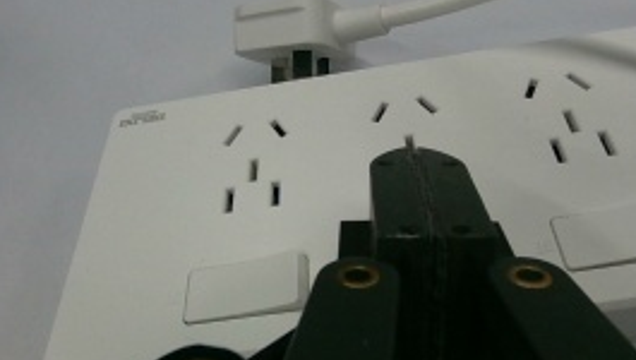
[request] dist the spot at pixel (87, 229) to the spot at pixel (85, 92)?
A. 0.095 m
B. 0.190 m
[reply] A
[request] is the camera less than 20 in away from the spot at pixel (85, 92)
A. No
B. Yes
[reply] B
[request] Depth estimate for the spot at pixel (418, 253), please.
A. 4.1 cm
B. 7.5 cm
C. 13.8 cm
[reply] B
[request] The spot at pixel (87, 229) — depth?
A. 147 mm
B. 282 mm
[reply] A
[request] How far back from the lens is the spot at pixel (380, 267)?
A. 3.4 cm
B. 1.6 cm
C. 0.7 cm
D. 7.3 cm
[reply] D
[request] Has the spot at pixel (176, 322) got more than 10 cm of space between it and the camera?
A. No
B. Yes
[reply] B
